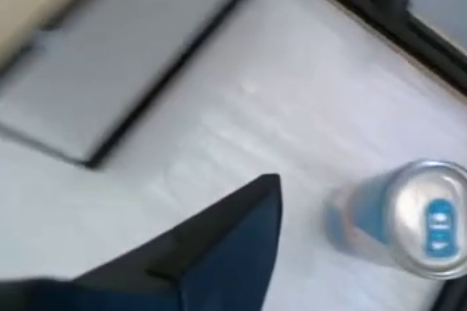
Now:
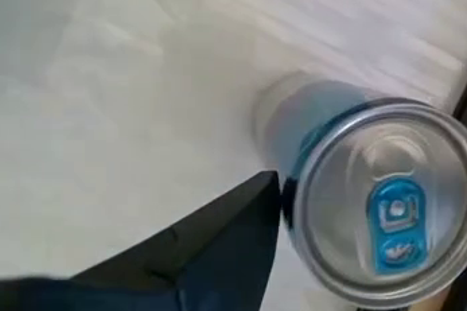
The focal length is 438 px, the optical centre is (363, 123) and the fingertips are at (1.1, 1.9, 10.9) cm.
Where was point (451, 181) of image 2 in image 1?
out of view
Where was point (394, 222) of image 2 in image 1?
[437, 226]
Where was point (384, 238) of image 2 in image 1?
[431, 235]
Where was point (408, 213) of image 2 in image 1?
[445, 222]
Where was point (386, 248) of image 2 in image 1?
[433, 242]
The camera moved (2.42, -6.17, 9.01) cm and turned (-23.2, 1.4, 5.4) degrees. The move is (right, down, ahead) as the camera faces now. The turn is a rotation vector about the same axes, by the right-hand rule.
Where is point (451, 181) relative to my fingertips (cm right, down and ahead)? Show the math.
Same point in image 1: out of view, so can't triangulate
Estimated depth: about 11.0 cm
Right of the camera = (x - centre x) * depth / focal length = (451 - 363) * 11.0 / 438 = 2.2 cm
Down from the camera = (y - centre y) * depth / focal length = (181 - 123) * 11.0 / 438 = 1.5 cm
Offset = (right, down, depth) - fingertips = (2.2, 1.5, 11.0) - (1.1, 1.9, 10.9) = (1.1, -0.4, 0.1) cm
Would closing now pinch that exact spot? yes
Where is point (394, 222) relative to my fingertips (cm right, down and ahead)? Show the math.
Same point in image 1: (437, 226)
Lens distortion: small
With the camera's turn undone = (437, 226) rotated by (23.2, -1.4, -5.4) degrees = (426, 39)
Shift in y = 39 - 222 = -183 px
Pixels from centre = 39 - 123 = -84 px
Depth = (focal length * move down - pixels from centre * move ahead) / shift = (438 * (-6.17) - (-84) * 9.01) / (-183) = (-2702.46 - (-756.84)) / (-183) = -1945.62 / (-183) = 10.6 cm
Right of the camera = (x - centre x) * depth / focal length = (394 - 363) * 10.6 / 438 = 0.8 cm
Down from the camera = (y - centre y) * depth / focal length = (222 - 123) * 10.6 / 438 = 2.4 cm
Offset = (right, down, depth) - fingertips = (0.8, 2.4, 10.6) - (1.1, 1.9, 10.9) = (-0.3, 0.5, -0.3) cm
Would closing now pinch that exact spot? yes
